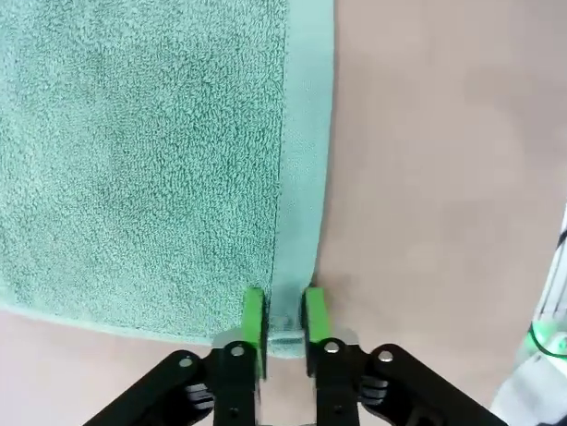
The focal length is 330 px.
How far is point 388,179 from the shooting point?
138 millimetres

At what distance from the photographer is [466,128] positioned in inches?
5.13

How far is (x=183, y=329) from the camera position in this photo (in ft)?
0.53

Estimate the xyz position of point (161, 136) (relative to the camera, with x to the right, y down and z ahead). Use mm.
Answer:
(-51, -32, 132)

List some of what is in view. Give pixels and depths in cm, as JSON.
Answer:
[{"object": "towel", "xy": [131, 157], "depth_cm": 13.5}]

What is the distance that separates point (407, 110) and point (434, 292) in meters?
0.09

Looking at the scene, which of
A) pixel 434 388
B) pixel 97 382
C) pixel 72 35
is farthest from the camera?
pixel 97 382

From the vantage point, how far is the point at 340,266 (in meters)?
0.15

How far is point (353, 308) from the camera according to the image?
0.16 meters

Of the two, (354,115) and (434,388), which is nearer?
(434,388)

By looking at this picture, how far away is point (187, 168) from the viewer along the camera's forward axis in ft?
0.45

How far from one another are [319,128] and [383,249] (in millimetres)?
61

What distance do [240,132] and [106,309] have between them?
11.7 centimetres

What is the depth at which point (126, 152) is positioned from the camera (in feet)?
0.44

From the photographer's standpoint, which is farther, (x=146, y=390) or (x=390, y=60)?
(x=390, y=60)

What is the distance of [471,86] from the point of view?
125 mm

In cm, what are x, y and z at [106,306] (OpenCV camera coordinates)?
(-9.4, 4.9, 15.7)

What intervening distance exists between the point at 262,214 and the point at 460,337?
131 mm
